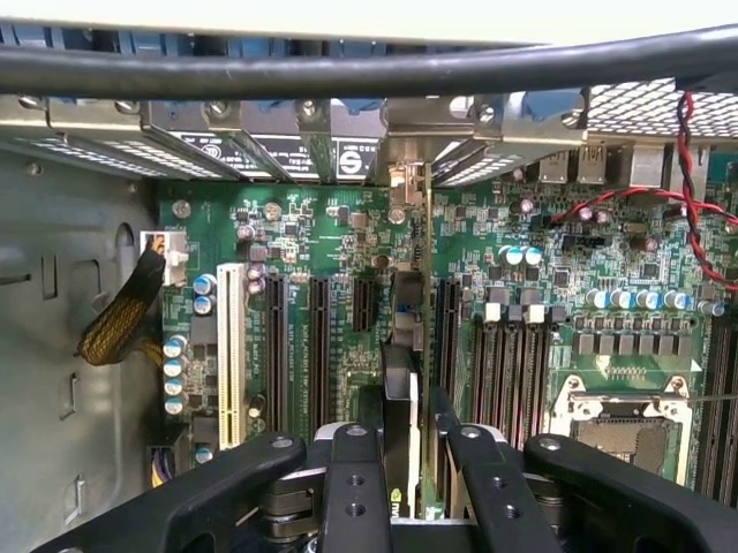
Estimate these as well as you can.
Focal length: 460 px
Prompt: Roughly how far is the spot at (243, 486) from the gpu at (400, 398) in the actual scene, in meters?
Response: 0.059 meters

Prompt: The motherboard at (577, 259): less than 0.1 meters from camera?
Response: No

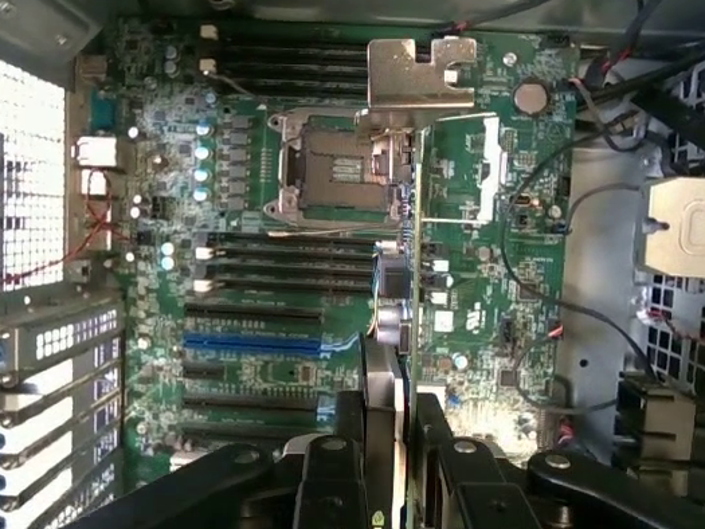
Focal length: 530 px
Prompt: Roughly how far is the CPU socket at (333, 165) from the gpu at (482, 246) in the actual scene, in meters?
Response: 0.108 meters

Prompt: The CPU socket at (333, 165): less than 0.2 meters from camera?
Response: No

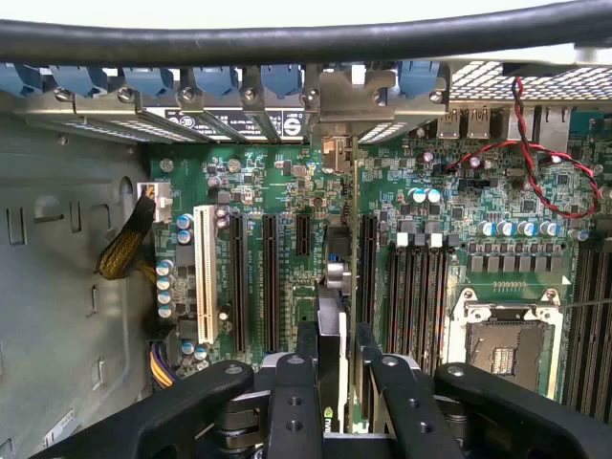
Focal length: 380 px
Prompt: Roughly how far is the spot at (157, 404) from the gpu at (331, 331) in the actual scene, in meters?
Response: 0.066 meters

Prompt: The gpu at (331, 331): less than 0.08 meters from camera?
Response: No

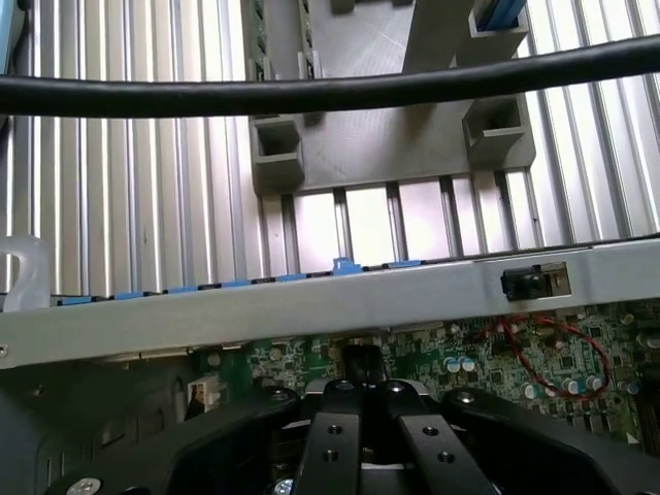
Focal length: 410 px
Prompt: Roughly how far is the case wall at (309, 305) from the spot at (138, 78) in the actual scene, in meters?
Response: 0.296 meters

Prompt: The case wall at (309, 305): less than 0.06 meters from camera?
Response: No

